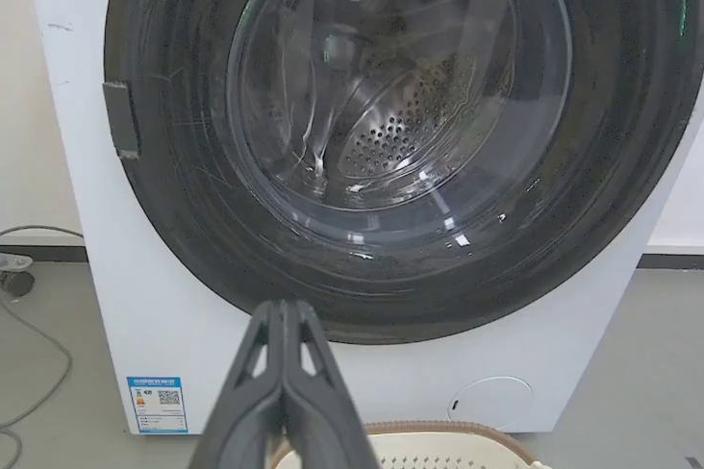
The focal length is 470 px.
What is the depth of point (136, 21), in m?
0.36
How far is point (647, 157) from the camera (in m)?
0.41
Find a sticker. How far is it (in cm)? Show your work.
Position in the image: (155, 391)
Endpoints: (133, 405), (184, 405)
Apparent size = 184 - 133 = 51 px
Actual size ≈ 6.9 cm
Distance from the camera = focal length * actual size / apparent size = 470 * 6.9 / 51 = 63.6 cm
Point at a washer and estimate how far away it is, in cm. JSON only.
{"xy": [381, 129], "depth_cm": 48.9}
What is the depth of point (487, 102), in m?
0.47
